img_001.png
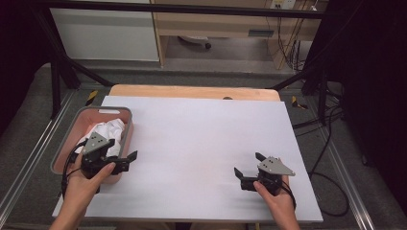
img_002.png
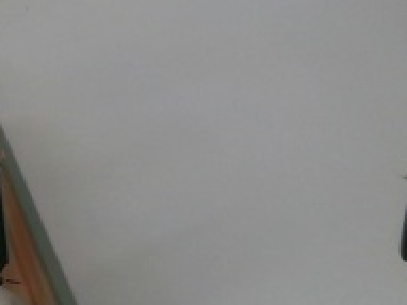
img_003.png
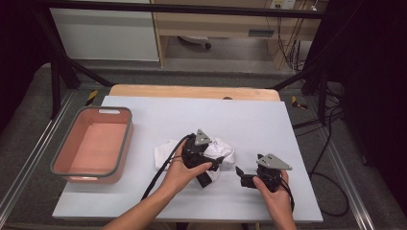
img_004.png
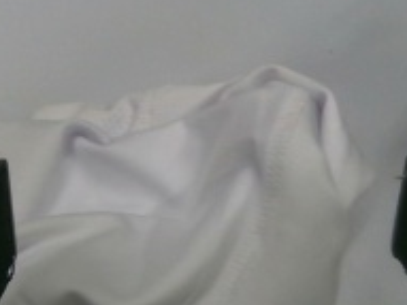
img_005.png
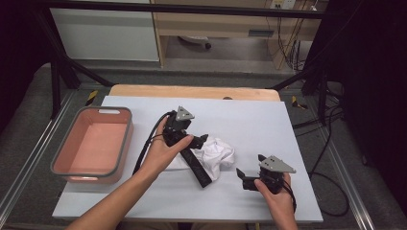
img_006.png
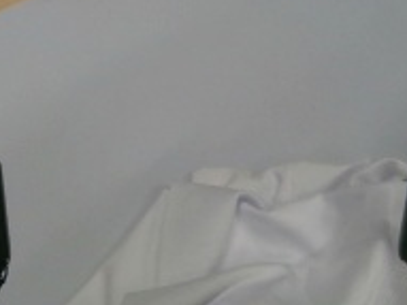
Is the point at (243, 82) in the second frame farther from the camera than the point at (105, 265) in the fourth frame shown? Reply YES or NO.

YES

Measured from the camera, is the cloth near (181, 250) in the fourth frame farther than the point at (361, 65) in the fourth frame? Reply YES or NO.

NO

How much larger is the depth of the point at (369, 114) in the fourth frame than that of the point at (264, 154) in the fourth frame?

4.1 in

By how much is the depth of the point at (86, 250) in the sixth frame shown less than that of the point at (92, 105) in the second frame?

2.6 in

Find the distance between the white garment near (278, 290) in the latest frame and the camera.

7.4 in

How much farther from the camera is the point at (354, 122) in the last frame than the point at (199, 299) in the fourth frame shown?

8.0 in

